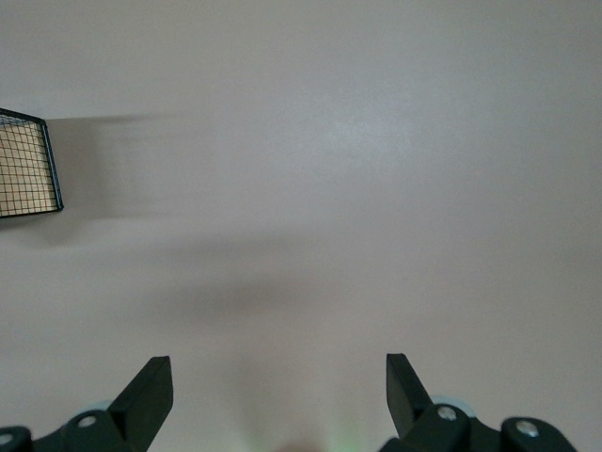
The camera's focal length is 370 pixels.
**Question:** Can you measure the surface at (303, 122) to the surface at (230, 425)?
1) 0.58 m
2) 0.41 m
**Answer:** 1) 0.58 m

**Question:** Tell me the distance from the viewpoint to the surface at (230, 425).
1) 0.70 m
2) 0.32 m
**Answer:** 1) 0.70 m

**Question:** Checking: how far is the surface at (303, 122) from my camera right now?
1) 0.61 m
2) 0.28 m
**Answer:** 1) 0.61 m

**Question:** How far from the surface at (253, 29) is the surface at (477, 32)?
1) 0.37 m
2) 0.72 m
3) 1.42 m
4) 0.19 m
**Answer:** 1) 0.37 m

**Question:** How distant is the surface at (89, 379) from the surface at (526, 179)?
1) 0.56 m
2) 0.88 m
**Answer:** 2) 0.88 m

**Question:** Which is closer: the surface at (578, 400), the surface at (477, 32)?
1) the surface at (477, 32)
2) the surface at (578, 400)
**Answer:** 1) the surface at (477, 32)

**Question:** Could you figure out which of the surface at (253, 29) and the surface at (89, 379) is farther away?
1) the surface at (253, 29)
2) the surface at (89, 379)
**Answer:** 2) the surface at (89, 379)

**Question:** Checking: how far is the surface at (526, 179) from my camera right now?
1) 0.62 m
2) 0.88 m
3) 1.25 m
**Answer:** 1) 0.62 m

